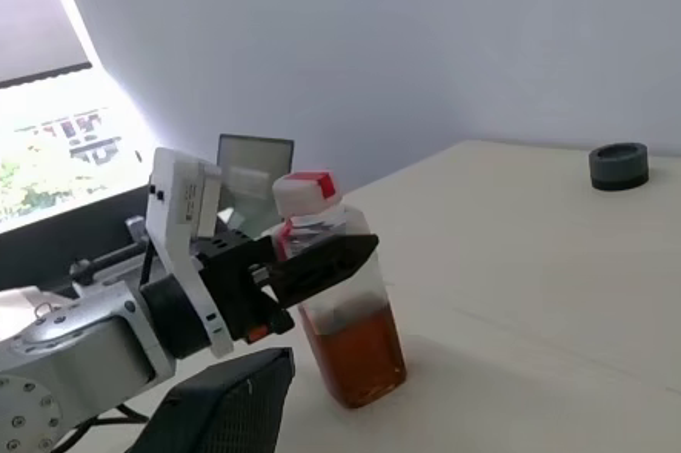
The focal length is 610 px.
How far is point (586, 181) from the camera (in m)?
0.704
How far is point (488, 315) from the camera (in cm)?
49.6
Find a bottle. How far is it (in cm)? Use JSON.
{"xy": [349, 326], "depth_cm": 40.3}
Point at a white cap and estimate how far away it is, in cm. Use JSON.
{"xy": [302, 194], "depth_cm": 37.3}
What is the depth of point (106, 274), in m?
0.354
